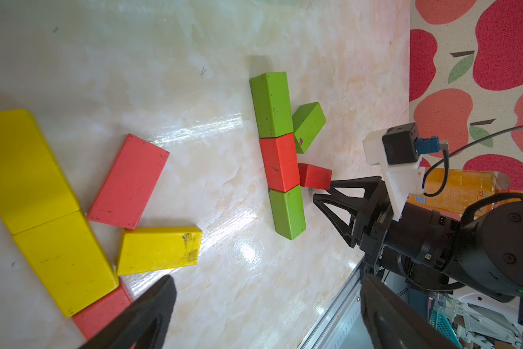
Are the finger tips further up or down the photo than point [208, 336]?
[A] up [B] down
[A] up
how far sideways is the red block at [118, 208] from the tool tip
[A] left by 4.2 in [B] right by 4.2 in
[A] left by 4.2 in
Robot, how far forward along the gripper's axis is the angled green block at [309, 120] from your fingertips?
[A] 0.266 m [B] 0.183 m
[B] 0.183 m
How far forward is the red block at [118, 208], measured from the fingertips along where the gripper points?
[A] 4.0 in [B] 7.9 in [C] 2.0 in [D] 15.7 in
[C] 2.0 in
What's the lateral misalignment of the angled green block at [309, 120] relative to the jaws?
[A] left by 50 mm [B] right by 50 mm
[B] right by 50 mm
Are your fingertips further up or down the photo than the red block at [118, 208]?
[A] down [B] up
[A] down
